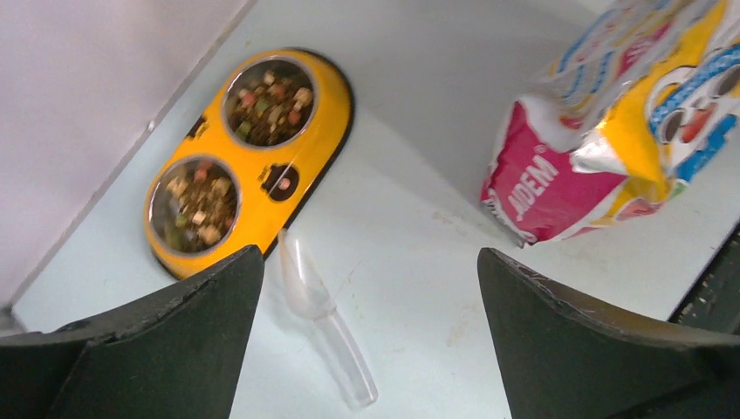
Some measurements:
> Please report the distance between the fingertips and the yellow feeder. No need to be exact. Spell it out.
thirty-eight centimetres
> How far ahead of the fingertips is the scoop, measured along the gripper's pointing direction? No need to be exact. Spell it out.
thirteen centimetres
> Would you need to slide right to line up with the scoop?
no
